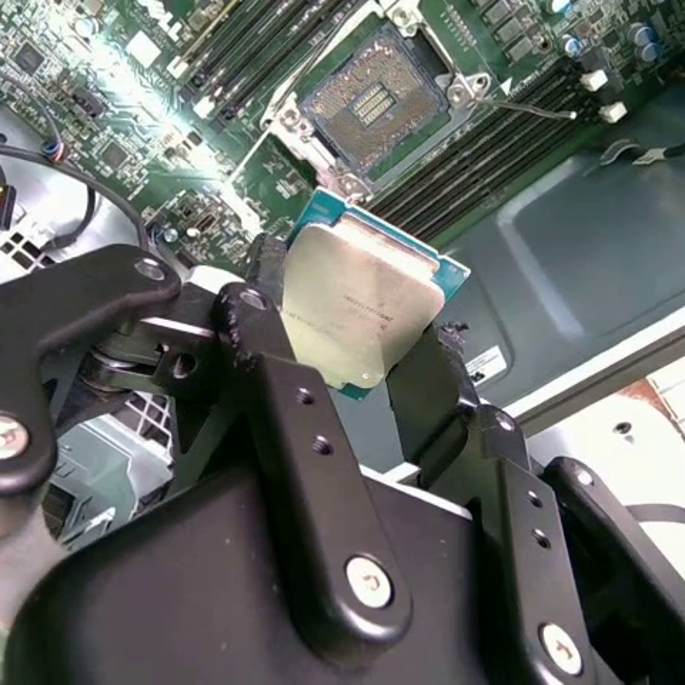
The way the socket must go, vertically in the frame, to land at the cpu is down.
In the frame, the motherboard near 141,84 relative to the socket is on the left.
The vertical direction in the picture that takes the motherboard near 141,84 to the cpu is down.
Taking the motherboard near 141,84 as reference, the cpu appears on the right side in the photo.
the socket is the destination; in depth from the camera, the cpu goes farther
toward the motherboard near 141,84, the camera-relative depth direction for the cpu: farther
